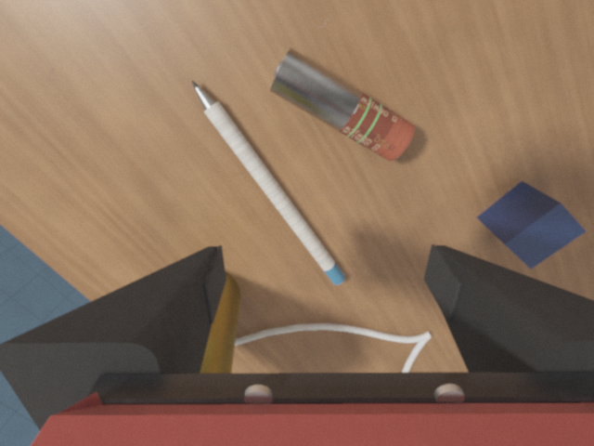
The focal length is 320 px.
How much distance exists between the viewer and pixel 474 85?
0.160m

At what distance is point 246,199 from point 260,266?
0.159 feet

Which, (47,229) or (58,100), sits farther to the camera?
(47,229)

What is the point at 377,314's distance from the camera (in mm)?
230

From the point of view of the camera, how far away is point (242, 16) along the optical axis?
0.487 ft

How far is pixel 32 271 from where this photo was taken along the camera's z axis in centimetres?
54.3

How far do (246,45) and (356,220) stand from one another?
0.112 meters

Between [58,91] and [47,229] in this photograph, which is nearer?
[58,91]

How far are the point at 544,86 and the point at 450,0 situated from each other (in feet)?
0.213

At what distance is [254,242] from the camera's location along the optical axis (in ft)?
0.671

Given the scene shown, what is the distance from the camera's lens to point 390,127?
0.150 m

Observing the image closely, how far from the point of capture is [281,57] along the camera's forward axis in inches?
6.14

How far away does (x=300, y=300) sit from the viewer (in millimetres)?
226

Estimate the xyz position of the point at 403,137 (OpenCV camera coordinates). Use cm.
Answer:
(5.1, -4.1, 15.2)

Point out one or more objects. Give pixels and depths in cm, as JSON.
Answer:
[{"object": "battery", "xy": [341, 106], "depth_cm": 14.6}, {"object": "pen", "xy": [267, 183], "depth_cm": 17.7}, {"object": "block", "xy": [531, 224], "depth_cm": 16.0}]

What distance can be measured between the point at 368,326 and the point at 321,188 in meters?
0.115

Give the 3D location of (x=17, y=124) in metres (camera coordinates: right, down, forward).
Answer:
(-0.152, -0.054, 0.174)

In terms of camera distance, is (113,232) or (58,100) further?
(113,232)
